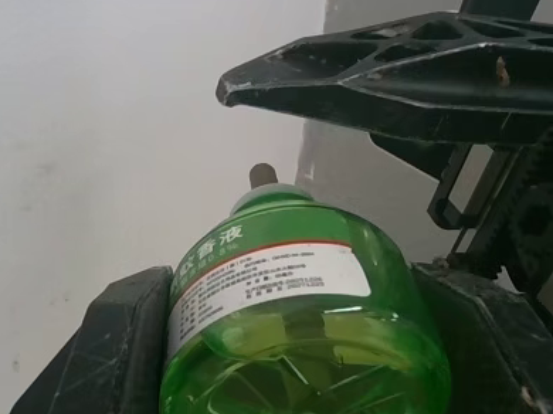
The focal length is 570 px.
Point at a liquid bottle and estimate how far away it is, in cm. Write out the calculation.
Position in the image: (297, 352)
Opposite edges: (167, 328), (444, 355)
Apparent span = √((444 - 167)² + (355 - 328)²) = 278 px
Physical span ≈ 3.7 cm
Distance = focal length × physical span / apparent span = 570 × 3.7 / 278 = 7.6 cm
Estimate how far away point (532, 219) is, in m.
0.120
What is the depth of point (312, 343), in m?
0.069
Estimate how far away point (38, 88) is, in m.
0.271
